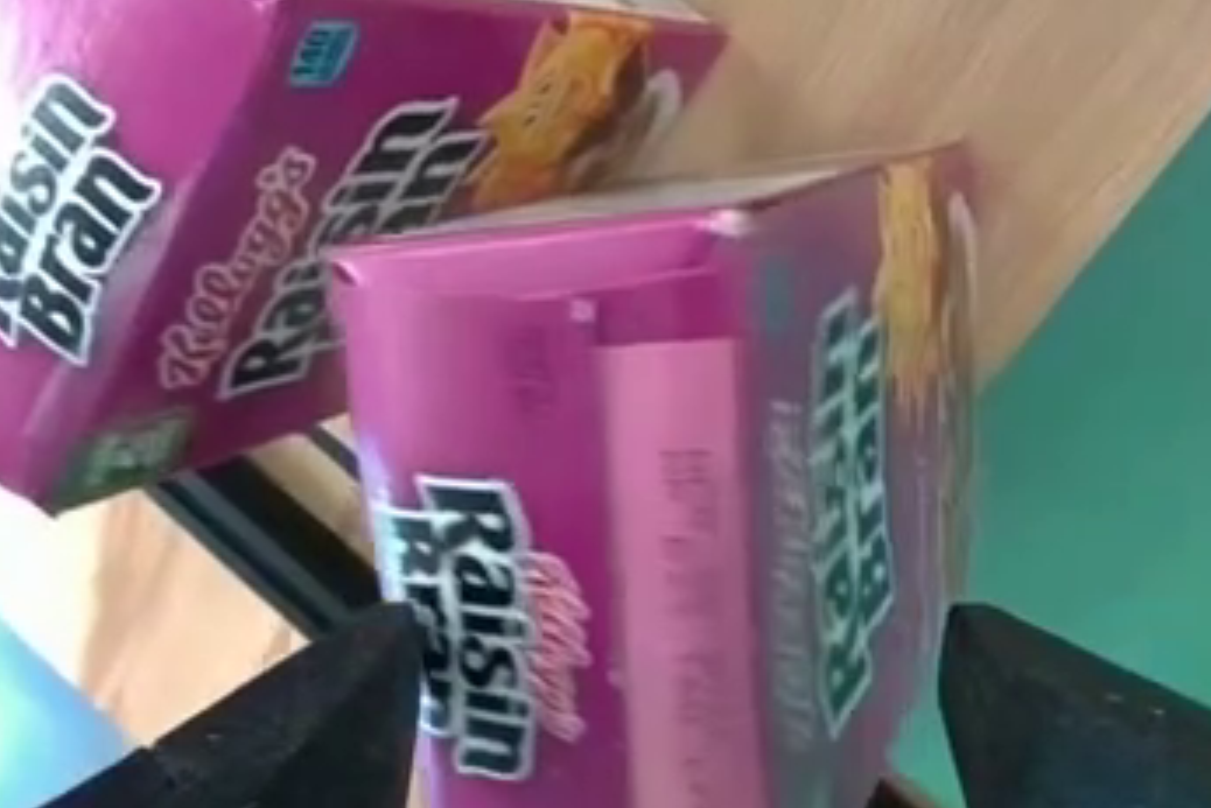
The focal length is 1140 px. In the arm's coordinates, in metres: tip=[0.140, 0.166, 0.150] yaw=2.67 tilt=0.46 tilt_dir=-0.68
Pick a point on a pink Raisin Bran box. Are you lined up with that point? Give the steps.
Pink Raisin Bran box: pixel (656, 603)
Going straight down, the gripper lands at: (684, 653)
Gap right in the image ≈ 0.002 m
Gap up in the image ≈ 0.010 m
Image right, in the arm's axes = (cos(yaw), sin(yaw)) = (cos(2.67), sin(2.67)) = (-0.891, 0.454)
Image up, in the arm's axes = (-sin(yaw), cos(yaw)) = (-0.454, -0.891)
Move = gap right × image right + gap up × image up = 0.002 × (-0.891, 0.454) + 0.010 × (-0.454, -0.891) = (-0.006, -0.008) m
Target = tip + move = (0.140, 0.166) + (-0.006, -0.008) = (0.134, 0.158) m
Length of the move = √((-0.006)² + (-0.008)²) = 0.010 m
Lined up (within 0.02 m)? 0.010 < 0.02, so yes
